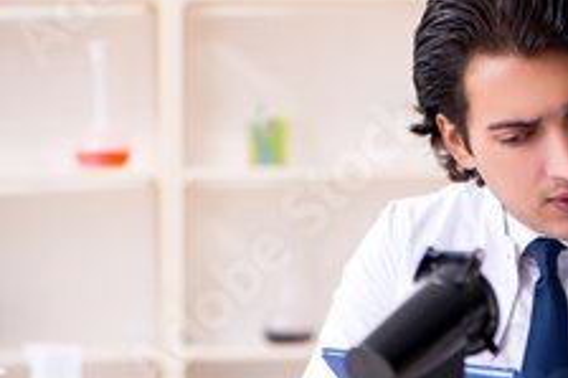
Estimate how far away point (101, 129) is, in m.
3.75
